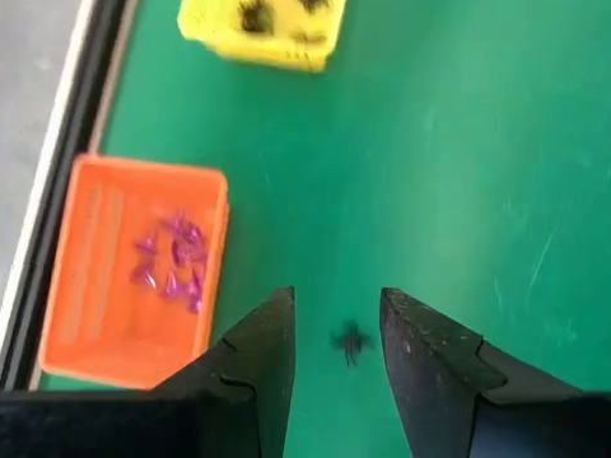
the orange basket at (126, 331) or the black spider at (350, 341) closer to end-of-arm tool: the black spider
end effector lateral offset to the yellow basket at (276, 43): 0.028 metres to the left
the yellow basket at (276, 43) forward offset from the jaw tips along the approach axis: 0.222 metres
in-hand camera vertical offset from the gripper's centerline to the yellow basket at (276, 43): 0.082 metres up
